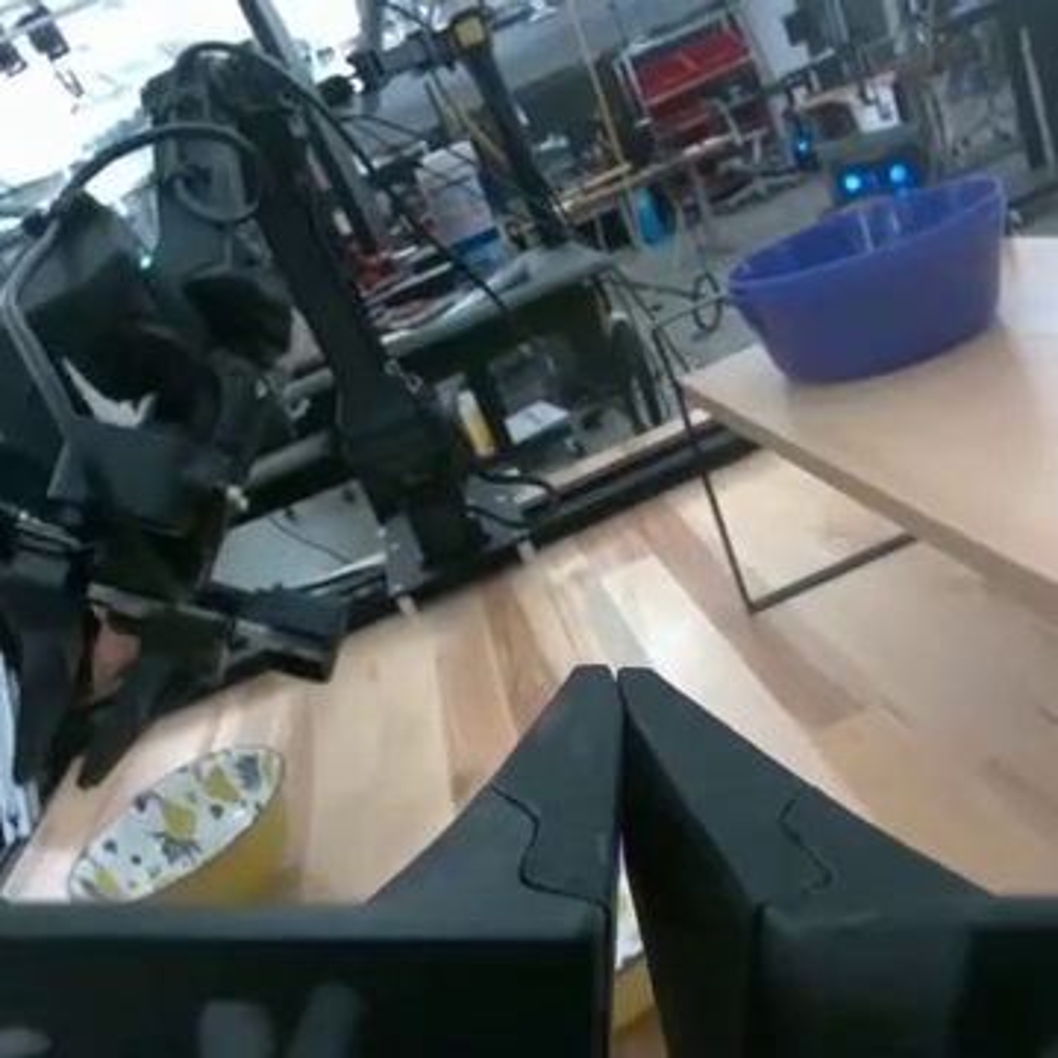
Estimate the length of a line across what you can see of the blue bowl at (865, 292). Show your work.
Real span ≈ 9.8 cm
Edges: (756, 328), (999, 247)
Span in the image = √((999 − 756)² + (328 − 247)²) = 256 px
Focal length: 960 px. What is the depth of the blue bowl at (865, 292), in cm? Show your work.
Distance from the camera = focal length × real span / span in the image = 960 × 9.8 / 256 = 36.8 cm
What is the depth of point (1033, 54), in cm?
404.7
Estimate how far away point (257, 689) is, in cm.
75.8
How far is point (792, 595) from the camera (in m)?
0.560
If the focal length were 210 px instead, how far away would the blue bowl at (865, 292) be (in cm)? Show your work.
Distance from the camera = focal length × real span / span in the image = 210 × 9.8 / 256 = 8.0 cm
